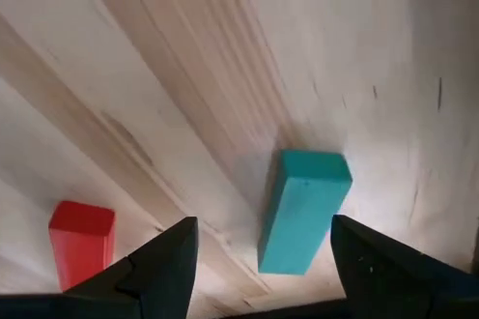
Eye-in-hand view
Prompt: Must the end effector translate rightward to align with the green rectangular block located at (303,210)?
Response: Yes

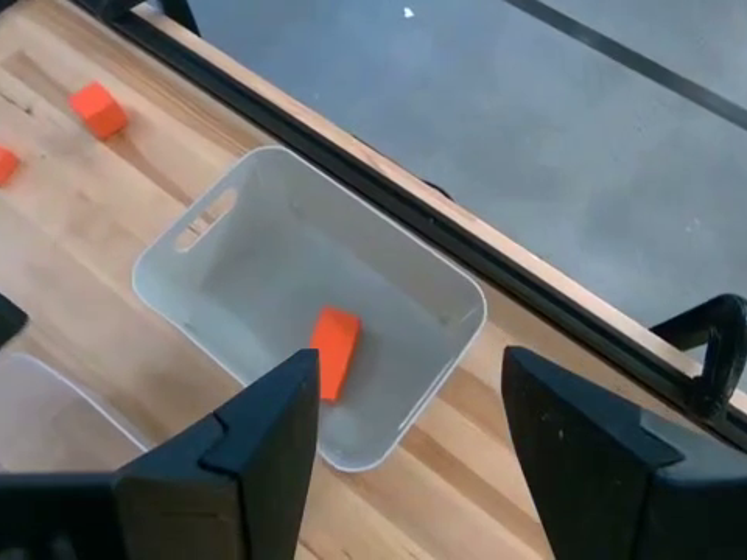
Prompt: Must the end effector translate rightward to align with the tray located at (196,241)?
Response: No

